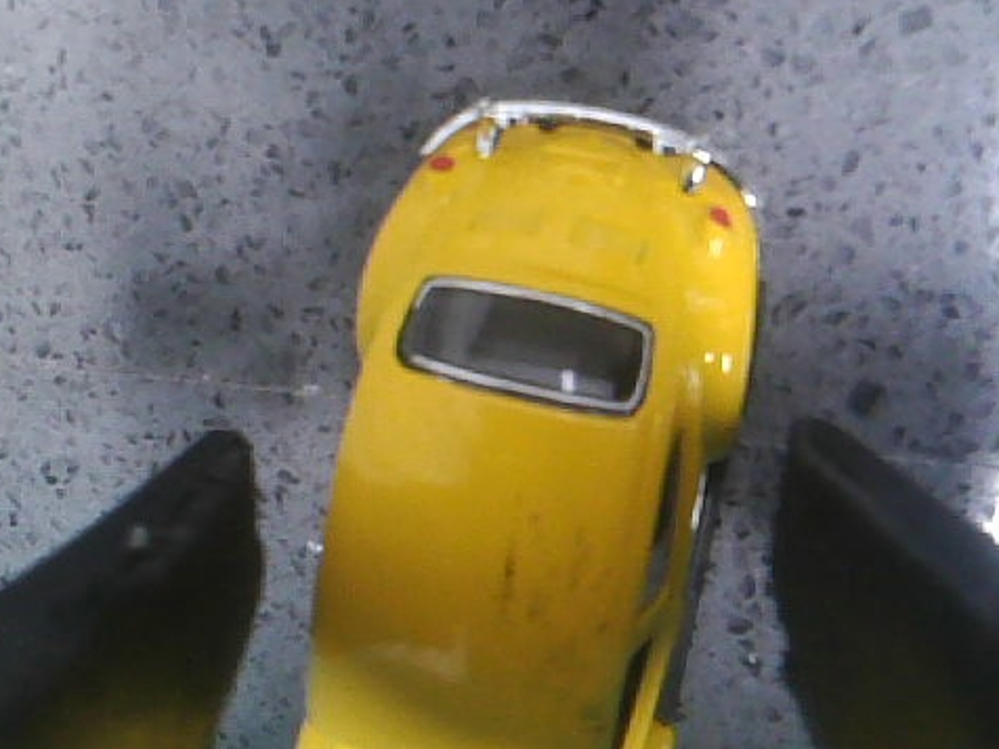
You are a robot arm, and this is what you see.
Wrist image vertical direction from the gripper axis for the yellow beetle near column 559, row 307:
up
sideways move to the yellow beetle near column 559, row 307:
right 0.6 centimetres
